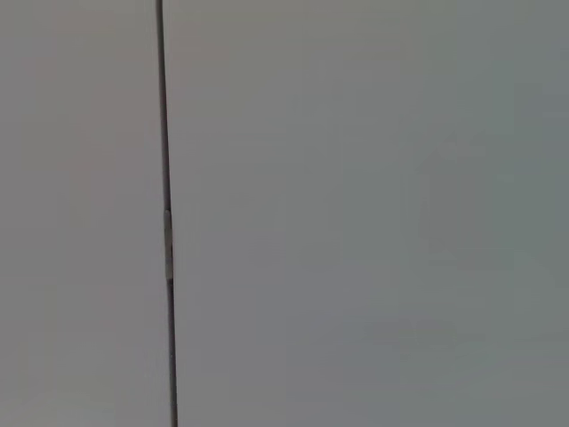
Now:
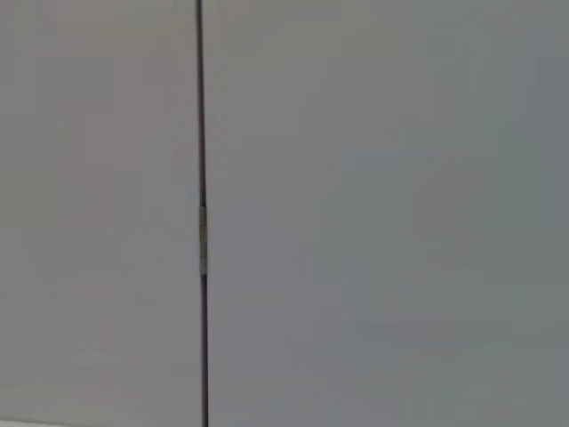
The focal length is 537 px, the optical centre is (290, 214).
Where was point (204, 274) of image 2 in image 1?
[170, 279]
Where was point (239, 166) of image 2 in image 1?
[203, 168]
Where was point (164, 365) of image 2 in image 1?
[132, 372]
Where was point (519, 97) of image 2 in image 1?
[481, 95]
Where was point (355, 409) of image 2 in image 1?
[325, 411]
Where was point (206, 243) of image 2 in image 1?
[172, 247]
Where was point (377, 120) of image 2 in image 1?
[341, 120]
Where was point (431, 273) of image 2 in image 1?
[398, 272]
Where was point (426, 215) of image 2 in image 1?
[391, 215]
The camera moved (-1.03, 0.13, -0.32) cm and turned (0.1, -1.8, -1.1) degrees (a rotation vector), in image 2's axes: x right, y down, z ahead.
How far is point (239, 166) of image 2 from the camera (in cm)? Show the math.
Same point in image 1: (203, 168)
Lens distortion: small
With the camera's turn undone = (203, 168) rotated by (-0.1, 1.8, 1.1) degrees = (221, 168)
Parallax in x = 221 − 239 = -18 px
Pixels from centre = 221 − 290 = -69 px
Depth = (focal length × move right − pixels from centre × move ahead) / parallax = (537 × (-1.03) − (-69) × (-0.32)) / (-18) = (-553.11 − 22.08) / (-18) = -575.19 / (-18) = 32.0 cm
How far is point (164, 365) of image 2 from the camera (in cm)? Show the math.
Same point in image 1: (132, 372)
Lens distortion: small
With the camera's turn undone = (132, 372) rotated by (-0.1, 1.8, 1.1) degrees = (147, 369)
Parallax in x = 147 − 164 = -17 px
Pixels from centre = 147 − 290 = -143 px
Depth = (focal length × move right − pixels from centre × move ahead) / parallax = (537 × (-1.03) − (-143) × (-0.32)) / (-17) = (-553.11 − 45.76) / (-17) = -598.87 / (-17) = 35.2 cm
